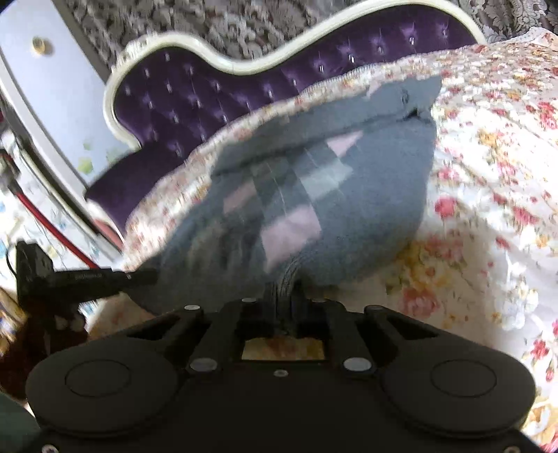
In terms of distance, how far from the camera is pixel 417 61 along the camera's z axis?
45.4 cm

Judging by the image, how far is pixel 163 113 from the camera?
818 mm

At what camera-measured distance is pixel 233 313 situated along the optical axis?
0.09m

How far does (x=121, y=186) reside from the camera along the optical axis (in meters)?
0.73

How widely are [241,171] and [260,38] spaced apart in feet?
1.88

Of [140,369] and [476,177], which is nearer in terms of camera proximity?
[140,369]

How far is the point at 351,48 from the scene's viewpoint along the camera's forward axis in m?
0.57

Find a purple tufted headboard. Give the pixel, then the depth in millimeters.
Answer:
(195, 101), 814 millimeters

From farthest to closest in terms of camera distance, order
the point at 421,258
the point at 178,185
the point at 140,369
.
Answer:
the point at 178,185, the point at 421,258, the point at 140,369

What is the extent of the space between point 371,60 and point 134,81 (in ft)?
2.74

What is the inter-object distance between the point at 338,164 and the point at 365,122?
98 millimetres

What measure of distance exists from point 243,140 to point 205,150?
0.968ft

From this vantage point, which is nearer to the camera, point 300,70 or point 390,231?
point 390,231

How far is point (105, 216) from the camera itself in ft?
2.32

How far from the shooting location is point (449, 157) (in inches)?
8.62

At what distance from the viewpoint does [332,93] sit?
53.8 centimetres

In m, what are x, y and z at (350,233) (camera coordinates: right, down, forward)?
(0.053, 0.004, 0.198)

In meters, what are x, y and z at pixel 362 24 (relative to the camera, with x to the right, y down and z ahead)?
(0.215, -0.552, 0.517)
